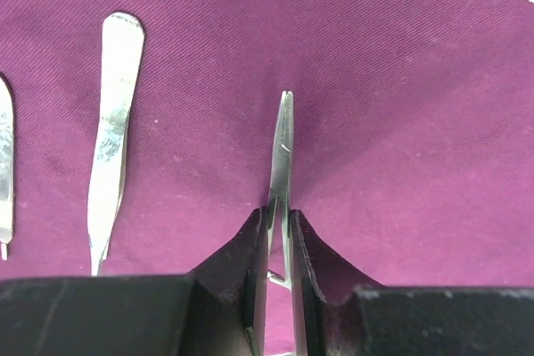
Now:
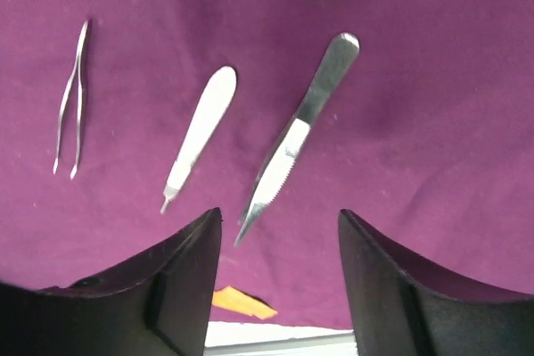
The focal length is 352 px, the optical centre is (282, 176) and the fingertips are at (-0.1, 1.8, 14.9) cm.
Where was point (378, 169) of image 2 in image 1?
[231, 178]
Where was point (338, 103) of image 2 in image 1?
[150, 103]
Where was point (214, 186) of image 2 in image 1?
[52, 220]
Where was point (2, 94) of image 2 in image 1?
out of view
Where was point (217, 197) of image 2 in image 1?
[64, 232]
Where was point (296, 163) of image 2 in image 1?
[135, 182]
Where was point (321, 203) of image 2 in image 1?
[187, 224]
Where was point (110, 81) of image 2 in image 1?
out of view
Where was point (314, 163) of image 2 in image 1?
[157, 180]
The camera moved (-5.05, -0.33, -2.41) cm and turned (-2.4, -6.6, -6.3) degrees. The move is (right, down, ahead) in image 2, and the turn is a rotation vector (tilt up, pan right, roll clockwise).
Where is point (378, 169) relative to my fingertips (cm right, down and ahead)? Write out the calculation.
Same point in image 1: (231, 178)
Lens distortion: small
Without the rotation = (231, 178) rotated by (2.4, 6.6, 6.3) degrees = (273, 160)
Disparity in x = 273 - 378 = -105 px
Pixels from centre = 273 - 282 = -9 px
Depth = (focal length × move right - pixels from centre × move ahead) / disparity = (352 × (-5.05) - (-9) × (-2.41)) / (-105) = (-1777.6 - 21.69) / (-105) = -1799.29 / (-105) = 17.1 cm
Right of the camera = (x - centre x) × depth / focal length = (378 - 282) × 17.1 / 352 = 4.7 cm
Down from the camera = (y - centre y) × depth / focal length = (169 - 176) × 17.1 / 352 = -0.3 cm
From the fingertips = (right, down, depth) - fingertips = (4.7, -0.3, 17.1) - (-0.1, 1.8, 14.9) = (4.8, -2.1, 2.2) cm
Between the fingers? no
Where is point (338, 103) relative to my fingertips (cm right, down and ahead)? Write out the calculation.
Same point in image 1: (150, 103)
Lens distortion: small
Without the rotation = (150, 103) rotated by (2.4, 6.6, 6.3) degrees = (203, 79)
Disparity in x = 203 - 338 = -135 px
Pixels from centre = 203 - 282 = -79 px
Depth = (focal length × move right - pixels from centre × move ahead) / disparity = (352 × (-5.05) - (-79) × (-2.41)) / (-135) = (-1777.6 - 190.39) / (-135) = -1967.99 / (-135) = 14.6 cm
Right of the camera = (x - centre x) × depth / focal length = (338 - 282) × 14.6 / 352 = 2.3 cm
Down from the camera = (y - centre y) × depth / focal length = (103 - 176) × 14.6 / 352 = -3.0 cm
From the fingertips = (right, down, depth) - fingertips = (2.3, -3.0, 14.6) - (-0.1, 1.8, 14.9) = (2.4, -4.8, -0.3) cm
Between the fingers? no
